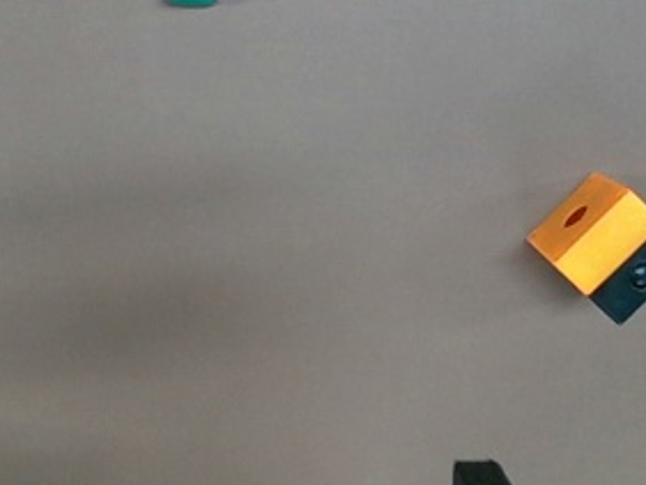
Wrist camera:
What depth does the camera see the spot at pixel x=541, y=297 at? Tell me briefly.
Roughly 27.8 in.
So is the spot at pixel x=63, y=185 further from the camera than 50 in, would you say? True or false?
False.
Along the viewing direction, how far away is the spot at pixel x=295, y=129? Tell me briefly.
The camera is 26.3 in from the spot at pixel x=295, y=129.
